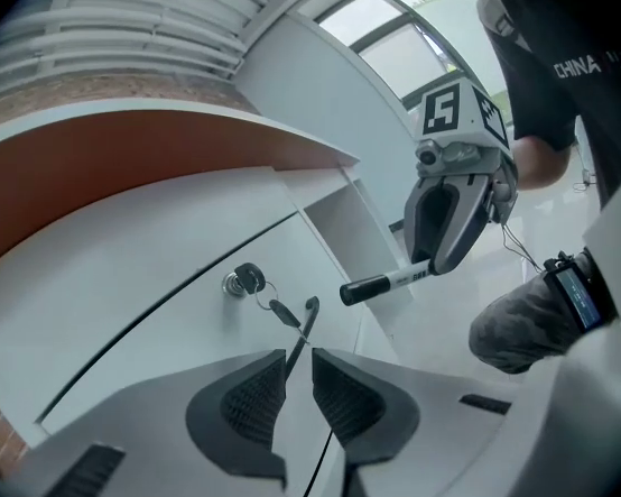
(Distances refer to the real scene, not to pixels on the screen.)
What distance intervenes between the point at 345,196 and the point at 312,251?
0.550 metres

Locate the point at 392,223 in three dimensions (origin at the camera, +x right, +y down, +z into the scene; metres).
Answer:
(0.859, -0.266, 1.691)

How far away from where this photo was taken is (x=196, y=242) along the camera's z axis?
0.110 metres

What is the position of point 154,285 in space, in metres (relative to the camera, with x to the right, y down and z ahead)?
(-0.092, 0.020, 0.076)

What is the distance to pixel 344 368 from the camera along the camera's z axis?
0.070 metres

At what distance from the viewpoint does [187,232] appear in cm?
10.8

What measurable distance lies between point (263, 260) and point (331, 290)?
0.332ft

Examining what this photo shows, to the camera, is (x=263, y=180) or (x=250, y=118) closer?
(x=250, y=118)

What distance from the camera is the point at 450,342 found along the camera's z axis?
1.509 ft

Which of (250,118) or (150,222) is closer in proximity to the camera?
(150,222)

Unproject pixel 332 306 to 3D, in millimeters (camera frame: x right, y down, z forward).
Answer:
(27, 71, 198)

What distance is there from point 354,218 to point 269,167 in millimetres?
547

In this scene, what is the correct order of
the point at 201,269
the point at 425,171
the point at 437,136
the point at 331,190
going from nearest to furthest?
the point at 201,269, the point at 437,136, the point at 425,171, the point at 331,190

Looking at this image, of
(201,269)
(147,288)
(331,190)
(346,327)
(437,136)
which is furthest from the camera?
(331,190)

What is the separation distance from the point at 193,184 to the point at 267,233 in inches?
3.32

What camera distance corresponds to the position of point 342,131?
1.504m

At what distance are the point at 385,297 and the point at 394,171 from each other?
1.259 meters

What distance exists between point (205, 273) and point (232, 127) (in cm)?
12.3

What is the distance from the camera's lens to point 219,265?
0.117 m

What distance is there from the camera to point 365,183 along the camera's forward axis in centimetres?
163.9

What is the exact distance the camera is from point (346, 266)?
33.50 inches

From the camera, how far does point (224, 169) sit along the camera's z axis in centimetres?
17.0

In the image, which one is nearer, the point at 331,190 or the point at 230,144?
the point at 230,144
